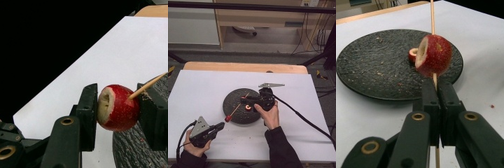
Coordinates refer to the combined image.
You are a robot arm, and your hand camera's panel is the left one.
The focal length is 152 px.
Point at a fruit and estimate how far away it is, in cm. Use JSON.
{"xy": [119, 108], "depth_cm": 8.9}
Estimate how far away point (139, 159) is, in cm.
20.0
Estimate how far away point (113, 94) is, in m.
0.091
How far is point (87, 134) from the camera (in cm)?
7.5
